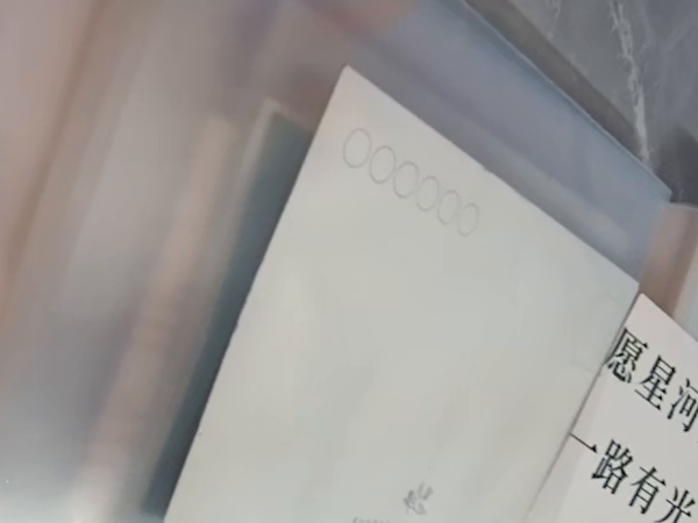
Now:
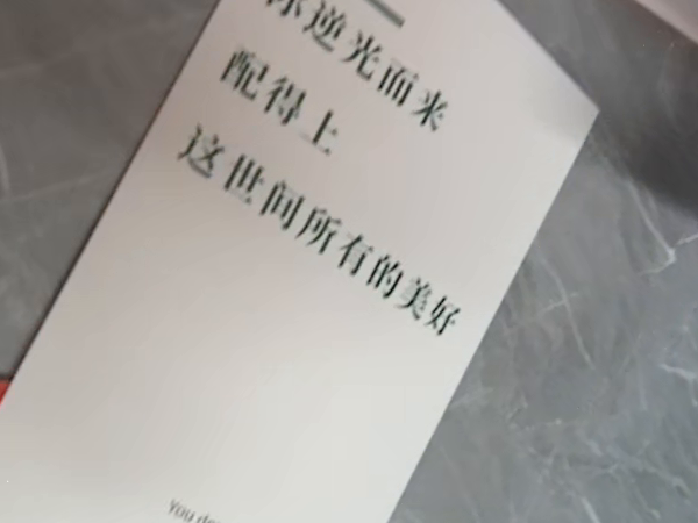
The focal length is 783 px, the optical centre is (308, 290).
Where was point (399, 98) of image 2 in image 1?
out of view
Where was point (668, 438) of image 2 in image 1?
out of view
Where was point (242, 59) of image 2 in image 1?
out of view
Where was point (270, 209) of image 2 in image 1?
out of view
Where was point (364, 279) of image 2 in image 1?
out of view
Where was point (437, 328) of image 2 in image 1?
out of view
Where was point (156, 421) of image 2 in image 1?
out of view
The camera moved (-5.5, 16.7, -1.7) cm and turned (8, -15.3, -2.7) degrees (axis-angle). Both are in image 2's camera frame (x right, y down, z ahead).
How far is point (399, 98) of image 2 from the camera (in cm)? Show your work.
Match in image 1: out of view, so can't triangulate
Depth by eye ≈ 17.0 cm
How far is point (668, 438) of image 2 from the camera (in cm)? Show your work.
Match in image 1: out of view, so can't triangulate
Depth by eye ≈ 22.1 cm
